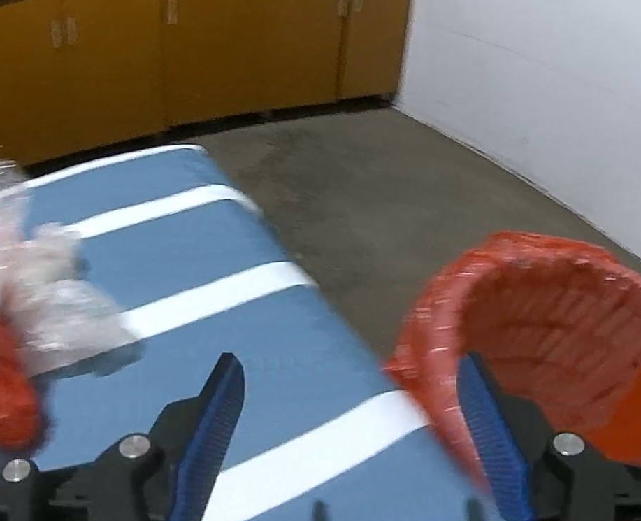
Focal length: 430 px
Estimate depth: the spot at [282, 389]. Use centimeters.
about 22.4 centimeters
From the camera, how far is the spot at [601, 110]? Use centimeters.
about 116.9 centimeters
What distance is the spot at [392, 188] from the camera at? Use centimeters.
about 143.6 centimeters
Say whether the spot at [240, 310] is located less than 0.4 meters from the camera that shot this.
yep
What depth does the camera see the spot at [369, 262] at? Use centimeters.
about 111.8 centimeters
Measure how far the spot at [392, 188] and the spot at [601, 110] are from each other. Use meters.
about 0.799 meters
